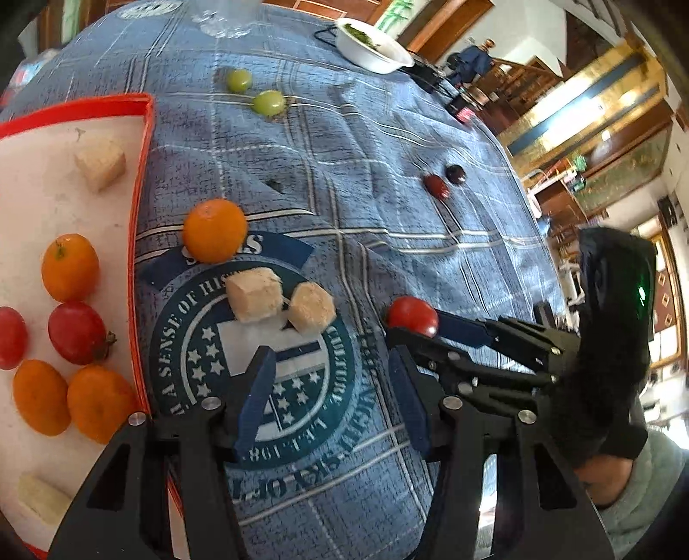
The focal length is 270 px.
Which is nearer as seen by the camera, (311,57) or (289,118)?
(289,118)

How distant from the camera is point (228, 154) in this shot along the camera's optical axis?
17.0 centimetres

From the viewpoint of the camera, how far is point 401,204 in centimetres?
22.6

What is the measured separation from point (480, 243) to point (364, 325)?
8.10 inches

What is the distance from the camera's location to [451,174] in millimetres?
293

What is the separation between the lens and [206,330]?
129mm

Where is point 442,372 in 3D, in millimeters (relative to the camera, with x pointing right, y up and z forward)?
(59, -47, 125)

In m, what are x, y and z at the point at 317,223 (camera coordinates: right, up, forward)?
(-0.009, 0.039, 0.171)

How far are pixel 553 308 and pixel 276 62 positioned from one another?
1.785 feet

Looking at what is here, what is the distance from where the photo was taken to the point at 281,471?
0.387ft

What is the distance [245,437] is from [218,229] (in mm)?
97

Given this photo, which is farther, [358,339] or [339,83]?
[339,83]

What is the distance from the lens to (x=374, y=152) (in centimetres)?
22.1

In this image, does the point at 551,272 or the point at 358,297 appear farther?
the point at 551,272

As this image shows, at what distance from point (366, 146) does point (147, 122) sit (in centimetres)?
18.5

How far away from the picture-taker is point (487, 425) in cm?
6.2

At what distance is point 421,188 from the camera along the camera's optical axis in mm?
263

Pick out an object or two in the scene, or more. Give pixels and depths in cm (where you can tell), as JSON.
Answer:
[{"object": "emblem", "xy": [275, 387]}, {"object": "pale cube", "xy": [100, 163]}, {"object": "orange fruit", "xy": [215, 230], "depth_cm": 12.3}]
